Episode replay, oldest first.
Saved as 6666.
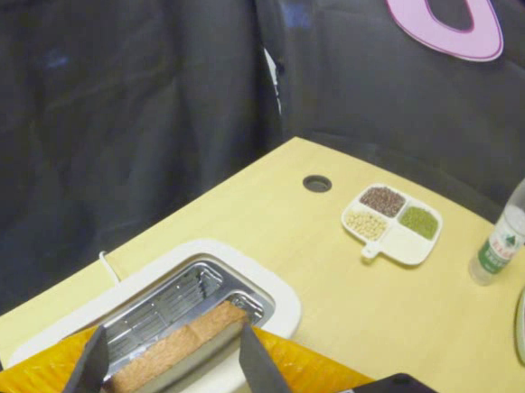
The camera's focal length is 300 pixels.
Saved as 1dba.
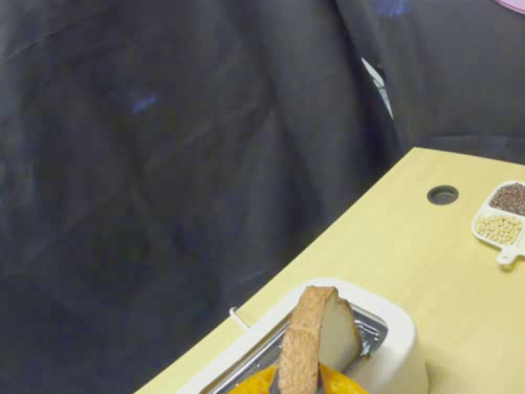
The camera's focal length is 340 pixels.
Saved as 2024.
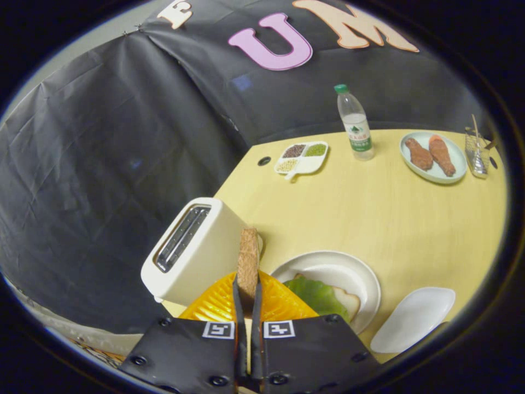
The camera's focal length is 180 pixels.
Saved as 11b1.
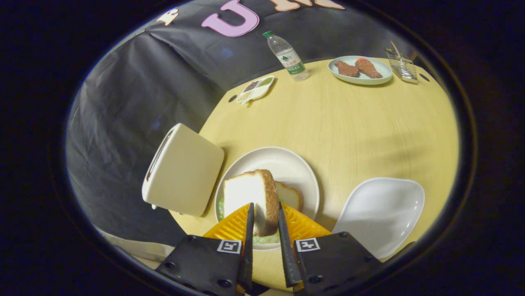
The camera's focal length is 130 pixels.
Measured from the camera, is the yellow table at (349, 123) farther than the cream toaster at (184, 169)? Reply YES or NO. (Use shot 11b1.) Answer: NO.
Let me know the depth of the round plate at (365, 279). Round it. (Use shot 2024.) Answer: About 21 centimeters.
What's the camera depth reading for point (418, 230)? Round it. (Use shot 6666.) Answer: About 43 centimeters.
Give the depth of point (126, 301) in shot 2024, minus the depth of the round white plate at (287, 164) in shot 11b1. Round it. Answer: 31 centimeters.
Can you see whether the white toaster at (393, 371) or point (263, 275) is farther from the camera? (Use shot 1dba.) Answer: Point (263, 275).
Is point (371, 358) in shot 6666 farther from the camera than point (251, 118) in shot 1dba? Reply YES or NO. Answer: NO.
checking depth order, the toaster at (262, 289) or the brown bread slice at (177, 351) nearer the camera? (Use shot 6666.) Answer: The brown bread slice.
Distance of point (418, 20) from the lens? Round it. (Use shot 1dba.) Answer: About 57 centimeters.
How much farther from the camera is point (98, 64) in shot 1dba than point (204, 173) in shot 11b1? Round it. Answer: 28 centimeters.
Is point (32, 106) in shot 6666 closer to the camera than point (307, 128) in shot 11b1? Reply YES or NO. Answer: NO.
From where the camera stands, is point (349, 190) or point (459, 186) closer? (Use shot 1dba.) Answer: Point (459, 186).
